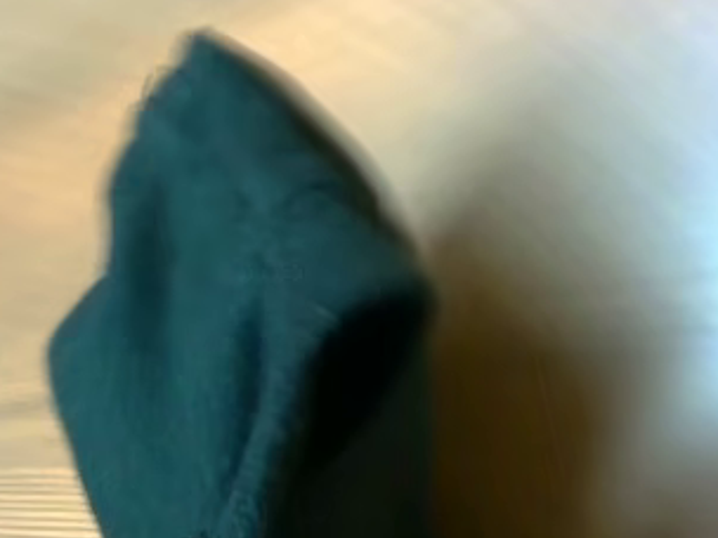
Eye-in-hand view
Operator: Find how much deeper point (346, 69) is than point (662, 324) in this image. Use mm. No need to be exact. Just the number.
Robot: 58
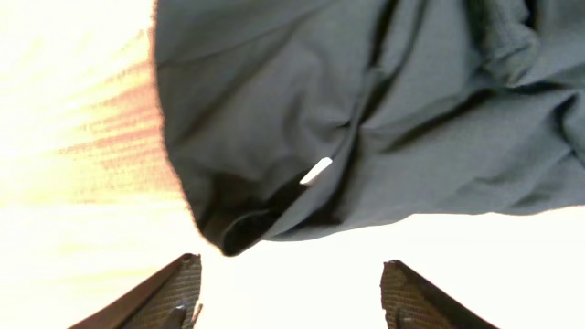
Operator: Find how much deeper point (334, 277) is than point (470, 176) in this image. Use mm. No need to be exact. Just the number.
Robot: 46
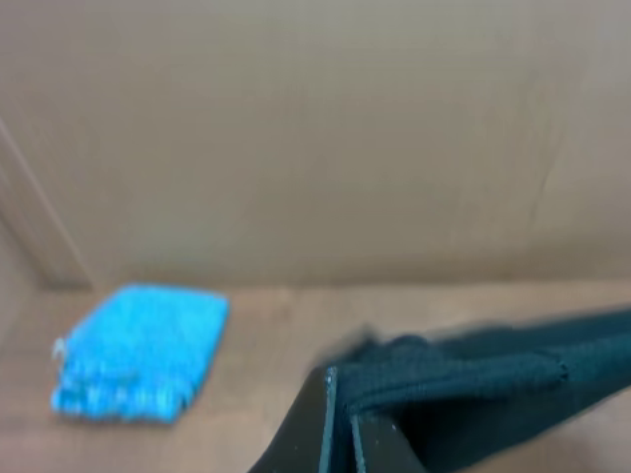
Operator: Find how much deeper point (231, 292) is than point (487, 217) in this image. Use mm. No need to be exact. Just the number.
Robot: 117
